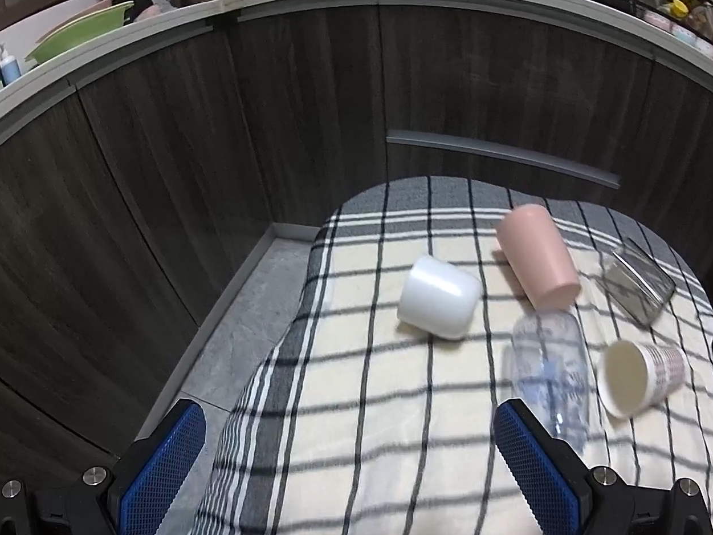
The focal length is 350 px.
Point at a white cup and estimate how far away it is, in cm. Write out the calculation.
Position in the image: (440, 295)
Opposite edges: (405, 284), (473, 311)
Size in pixels = sqrt((473 - 405)^2 + (311 - 284)^2) = 73 px
Real size ≈ 6.3 cm
Depth = focal length * real size / size in pixels = 350 * 6.3 / 73 = 30.2 cm
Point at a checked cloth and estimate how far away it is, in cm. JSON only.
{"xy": [364, 516], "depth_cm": 22.2}
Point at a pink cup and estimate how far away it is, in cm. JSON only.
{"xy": [529, 238], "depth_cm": 32.6}
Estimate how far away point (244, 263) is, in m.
0.997
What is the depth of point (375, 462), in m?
0.254
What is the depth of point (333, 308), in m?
0.361
